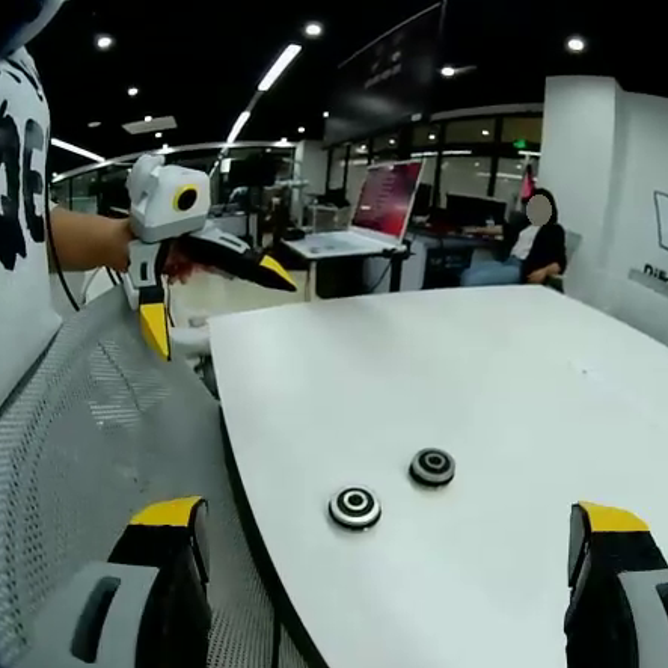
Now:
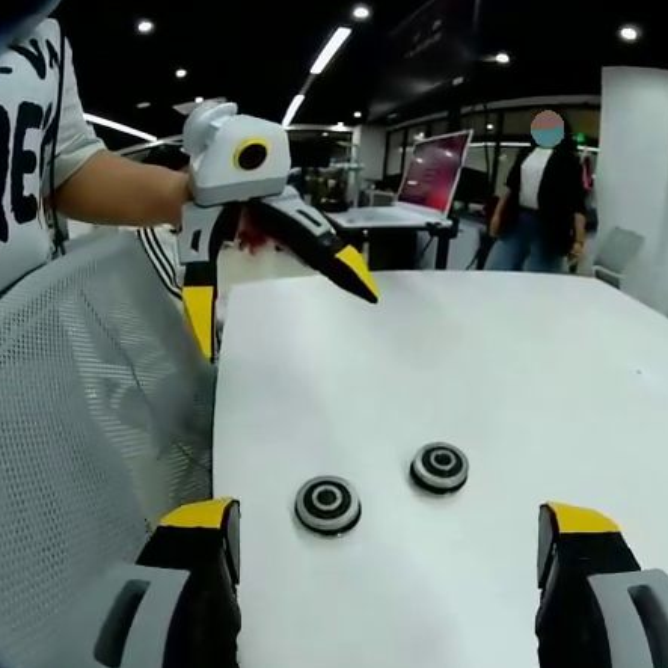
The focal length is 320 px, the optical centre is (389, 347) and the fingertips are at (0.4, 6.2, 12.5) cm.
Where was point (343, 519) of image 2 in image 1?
[369, 516]
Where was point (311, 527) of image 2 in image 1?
[344, 524]
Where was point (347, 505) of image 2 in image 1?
[371, 505]
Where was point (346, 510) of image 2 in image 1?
[370, 509]
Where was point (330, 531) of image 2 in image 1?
[359, 527]
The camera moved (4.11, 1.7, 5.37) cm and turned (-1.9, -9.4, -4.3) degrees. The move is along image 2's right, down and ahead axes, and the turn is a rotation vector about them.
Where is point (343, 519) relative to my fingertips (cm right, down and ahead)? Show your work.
Same point in image 1: (369, 516)
Lens distortion: large, but it has little effect on this depth
Without the rotation = (369, 516) rotated by (1.9, 9.4, 4.3) degrees = (409, 503)
Disparity in x = 409 - 343 = 66 px
Pixels from centre = 409 - 389 = 20 px
Depth = (focal length * move right - pixels from centre * move ahead) / disparity = (320 * 4.11 - 20 * 5.37) / 66 = (1315.2 - 107.4) / 66 = 1207.8 / 66 = 18.3 cm
Right of the camera ≈ -2.9 cm
Down from the camera ≈ 11.0 cm
Offset = (right, down, depth) - fingertips = (-2.9, 11.0, 18.3) - (0.4, 6.2, 12.5) = (-3.3, 4.8, 5.8) cm
Between the fingers? no
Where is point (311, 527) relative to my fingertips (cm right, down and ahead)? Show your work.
Same point in image 1: (344, 524)
Lens distortion: large, but it has little effect on this depth
Without the rotation = (344, 524) rotated by (1.9, 9.4, 4.3) degrees = (385, 506)
Disparity in x = 385 - 311 = 74 px
Pixels from centre = 385 - 389 = -4 px
Depth = (focal length * move right - pixels from centre * move ahead) / disparity = (320 * 4.11 - (-4) * 5.37) / 74 = (1315.2 - (-21.48)) / 74 = 1336.68 / 74 = 18.1 cm
Right of the camera ≈ -5.1 cm
Down from the camera ≈ 11.7 cm
Offset = (right, down, depth) - fingertips = (-5.1, 11.7, 18.1) - (0.4, 6.2, 12.5) = (-5.5, 5.5, 5.6) cm
Between the fingers? no
